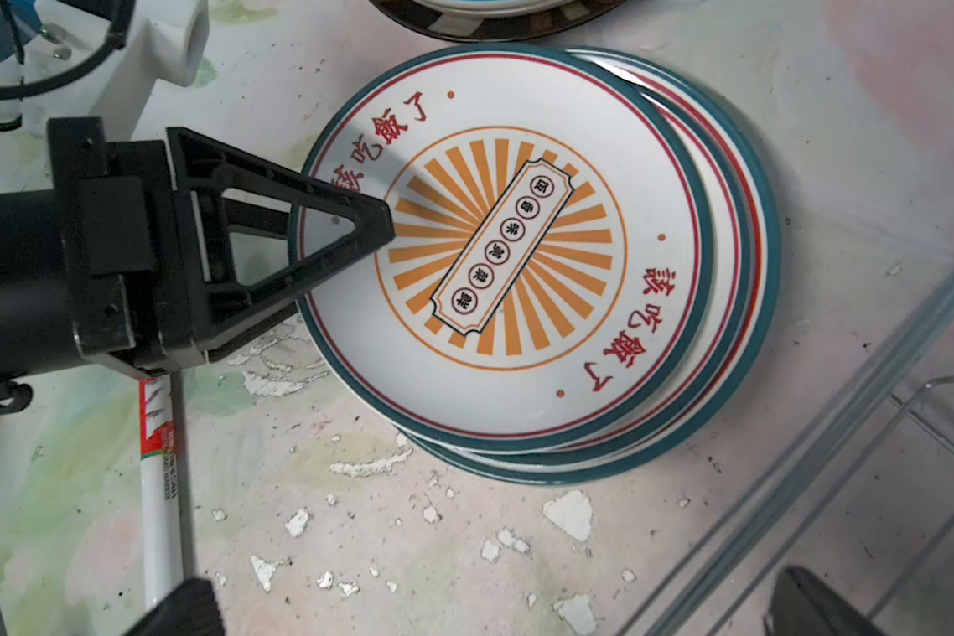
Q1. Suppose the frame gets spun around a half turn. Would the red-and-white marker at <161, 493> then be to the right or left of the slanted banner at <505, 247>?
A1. right

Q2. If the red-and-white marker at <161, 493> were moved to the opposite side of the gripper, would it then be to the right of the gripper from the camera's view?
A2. yes

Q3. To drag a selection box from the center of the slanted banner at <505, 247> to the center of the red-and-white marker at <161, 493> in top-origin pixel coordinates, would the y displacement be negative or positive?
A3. positive

